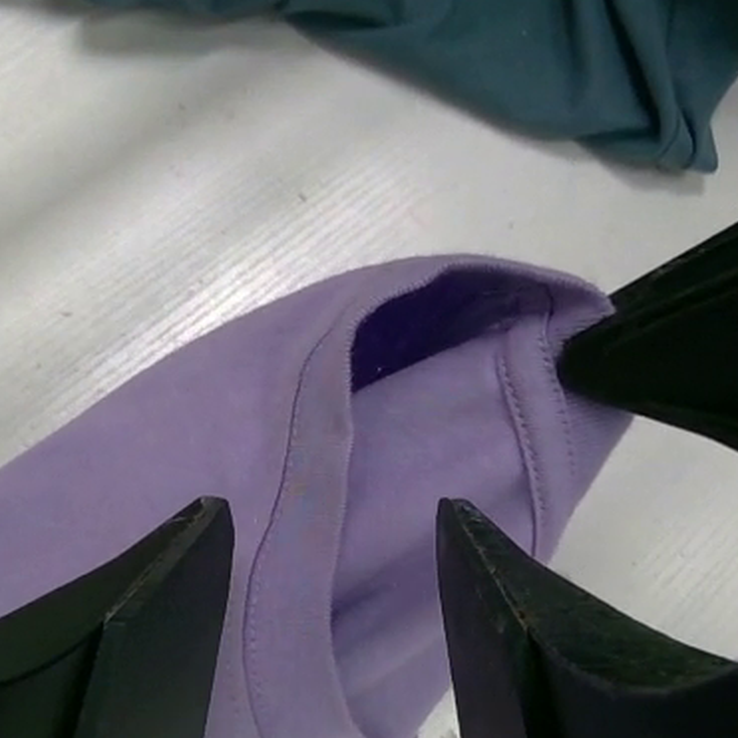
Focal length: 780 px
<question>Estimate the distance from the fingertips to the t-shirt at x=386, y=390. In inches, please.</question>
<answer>I estimate 1.3 inches.</answer>
